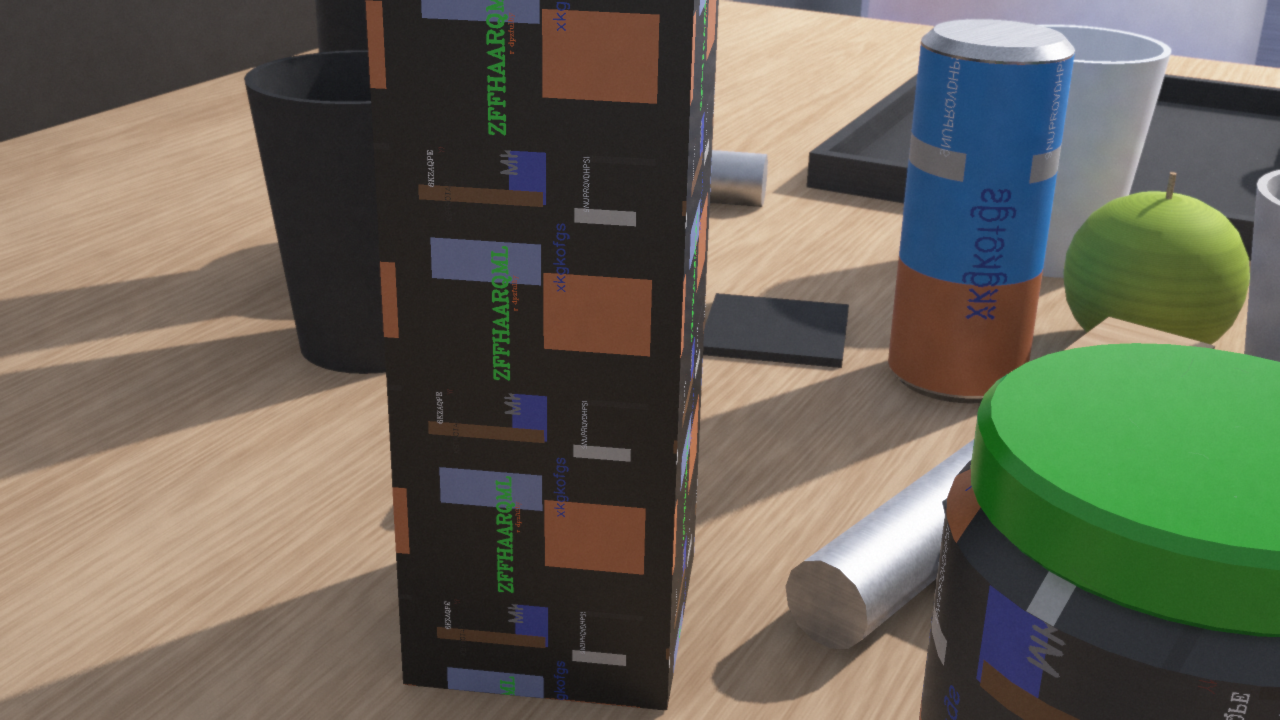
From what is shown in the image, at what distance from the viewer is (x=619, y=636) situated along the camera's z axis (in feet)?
1.23

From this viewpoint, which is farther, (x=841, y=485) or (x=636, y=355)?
(x=841, y=485)

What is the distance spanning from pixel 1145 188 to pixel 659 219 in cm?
53.6

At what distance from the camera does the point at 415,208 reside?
1.091 ft

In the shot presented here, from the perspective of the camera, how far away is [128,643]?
404 millimetres

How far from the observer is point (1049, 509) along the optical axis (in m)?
0.23

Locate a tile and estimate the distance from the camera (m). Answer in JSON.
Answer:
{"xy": [776, 330], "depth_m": 0.600}

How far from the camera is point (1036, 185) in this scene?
0.52 meters

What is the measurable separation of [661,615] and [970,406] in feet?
0.72

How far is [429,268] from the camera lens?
1.110 feet

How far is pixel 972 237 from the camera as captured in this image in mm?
521

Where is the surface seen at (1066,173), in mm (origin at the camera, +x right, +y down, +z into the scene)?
(188, -82, 647)

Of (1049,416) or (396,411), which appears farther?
(396,411)

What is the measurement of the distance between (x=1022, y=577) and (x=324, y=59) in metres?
0.41

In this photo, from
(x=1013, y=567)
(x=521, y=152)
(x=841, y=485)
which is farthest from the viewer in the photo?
(x=841, y=485)

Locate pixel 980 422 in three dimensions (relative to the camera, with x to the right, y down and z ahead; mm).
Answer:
(59, 11, 253)

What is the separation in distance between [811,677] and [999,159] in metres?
0.21

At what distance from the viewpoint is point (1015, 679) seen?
23.9cm
